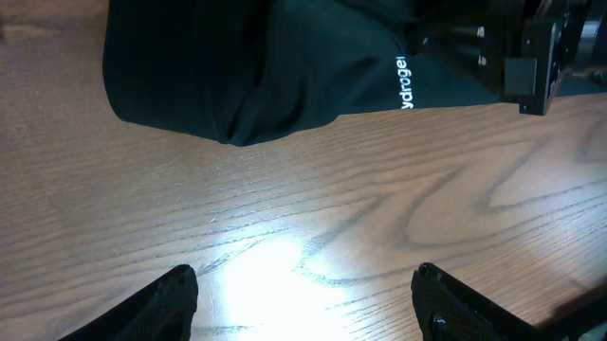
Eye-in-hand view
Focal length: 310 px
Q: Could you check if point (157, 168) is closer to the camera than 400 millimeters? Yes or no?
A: yes
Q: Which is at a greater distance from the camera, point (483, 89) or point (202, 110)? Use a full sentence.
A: Checking point (483, 89) against point (202, 110), the farther from the camera turns out to be point (483, 89).
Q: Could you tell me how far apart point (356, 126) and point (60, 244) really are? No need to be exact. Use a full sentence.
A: Point (356, 126) and point (60, 244) sit about 237 millimeters from each other.
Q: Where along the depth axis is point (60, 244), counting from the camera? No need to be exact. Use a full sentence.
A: The photo places point (60, 244) at a depth of 211 millimeters.
